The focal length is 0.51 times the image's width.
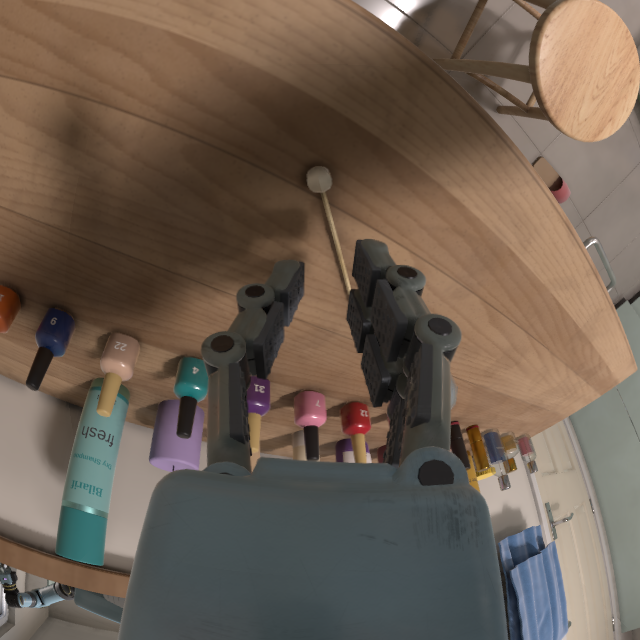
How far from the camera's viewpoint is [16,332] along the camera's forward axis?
22.5 cm

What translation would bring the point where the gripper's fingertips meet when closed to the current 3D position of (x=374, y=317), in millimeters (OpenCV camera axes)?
(17, 13, -28)

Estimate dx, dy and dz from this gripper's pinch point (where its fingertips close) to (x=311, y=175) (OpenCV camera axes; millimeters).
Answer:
(-7, -56, 2)

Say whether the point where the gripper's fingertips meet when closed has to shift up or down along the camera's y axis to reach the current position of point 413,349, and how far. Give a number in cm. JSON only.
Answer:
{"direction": "down", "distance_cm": 2.3}

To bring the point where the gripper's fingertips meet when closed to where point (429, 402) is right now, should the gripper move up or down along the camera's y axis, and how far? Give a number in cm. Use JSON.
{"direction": "down", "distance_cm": 3.3}

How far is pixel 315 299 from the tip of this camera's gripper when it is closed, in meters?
0.080

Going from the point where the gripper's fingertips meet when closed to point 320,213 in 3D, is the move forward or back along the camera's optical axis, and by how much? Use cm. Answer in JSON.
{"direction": "forward", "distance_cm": 2.9}

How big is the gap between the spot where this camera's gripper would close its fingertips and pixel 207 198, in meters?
0.084

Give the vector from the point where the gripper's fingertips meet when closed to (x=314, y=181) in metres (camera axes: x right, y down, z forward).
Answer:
(-0.006, -0.053, 0.003)

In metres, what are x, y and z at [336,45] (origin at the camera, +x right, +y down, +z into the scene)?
(0.007, -0.119, 0.106)

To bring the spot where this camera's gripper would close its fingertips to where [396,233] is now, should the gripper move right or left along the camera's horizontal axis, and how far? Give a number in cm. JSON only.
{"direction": "right", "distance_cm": 4.2}

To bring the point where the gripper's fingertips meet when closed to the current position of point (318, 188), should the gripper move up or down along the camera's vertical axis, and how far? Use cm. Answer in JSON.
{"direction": "up", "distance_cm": 5.0}

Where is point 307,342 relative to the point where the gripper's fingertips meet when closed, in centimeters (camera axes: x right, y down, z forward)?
(-1.3, 3.2, 11.5)

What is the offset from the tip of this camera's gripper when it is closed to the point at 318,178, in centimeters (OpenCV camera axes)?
(-0.4, -5.4, 0.1)

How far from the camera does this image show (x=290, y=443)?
43.4 centimetres

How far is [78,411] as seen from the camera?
33.7cm

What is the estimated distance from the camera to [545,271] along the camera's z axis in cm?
21.5
